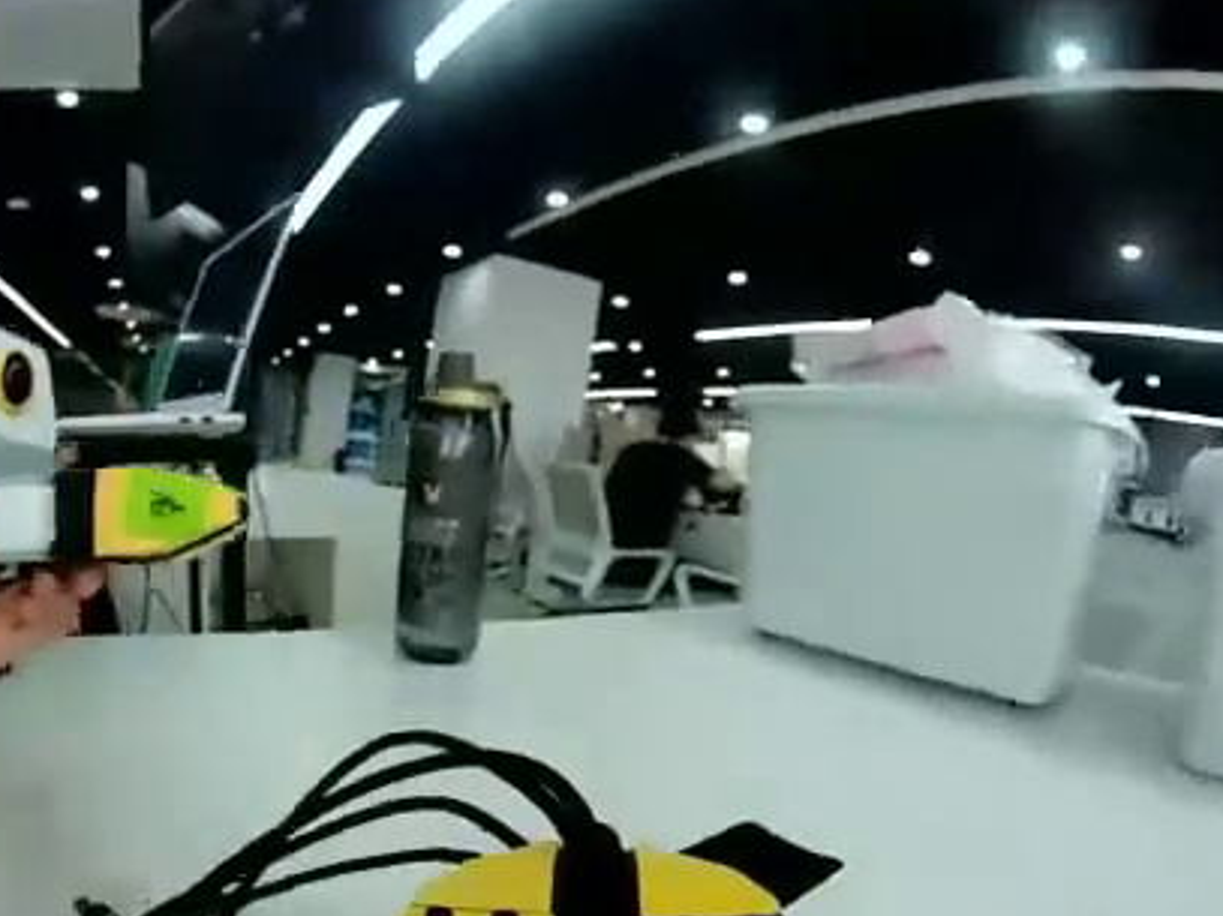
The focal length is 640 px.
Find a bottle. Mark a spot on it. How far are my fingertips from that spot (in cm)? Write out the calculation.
Where the fingertips would meet: at (667, 800), depth: about 12.8 cm
Bottle: at (452, 433), depth: about 46.7 cm
Forward = object depth - fingertip depth = 46.7 - 12.8 = 33.9 cm
Right of the fingertips: about -13.5 cm
Down from the fingertips: about -13.8 cm
Total distance = sqrt(forward^2 + right^2 + down^2) = sqrt(33.9^2 + (-13.5)^2 + (-13.8)^2) = 39.0 cm
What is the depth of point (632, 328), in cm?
556.0
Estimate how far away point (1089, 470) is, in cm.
40.9
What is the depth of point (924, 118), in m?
2.397
